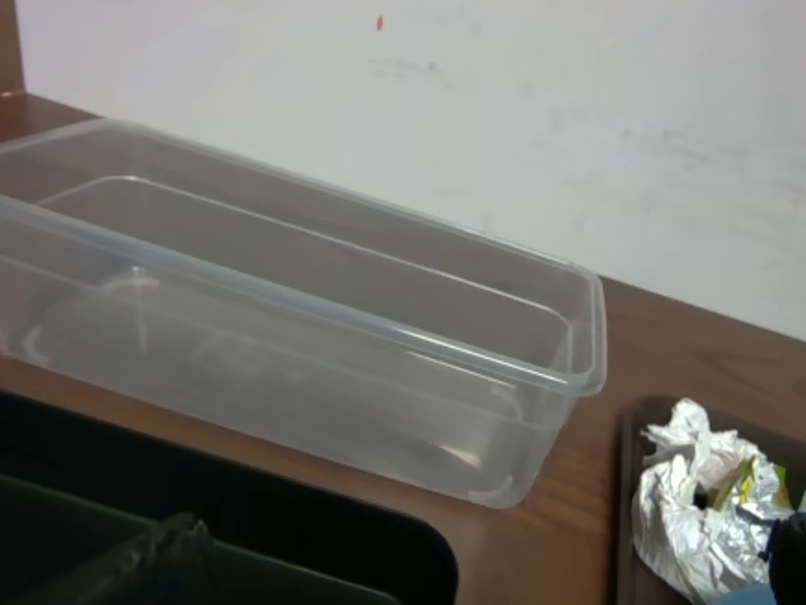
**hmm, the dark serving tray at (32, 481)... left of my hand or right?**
left

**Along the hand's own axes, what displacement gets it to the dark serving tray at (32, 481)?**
19.8cm to the left / 9.8cm down / 13.1cm forward

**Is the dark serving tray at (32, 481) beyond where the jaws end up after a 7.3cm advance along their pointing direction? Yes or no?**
yes

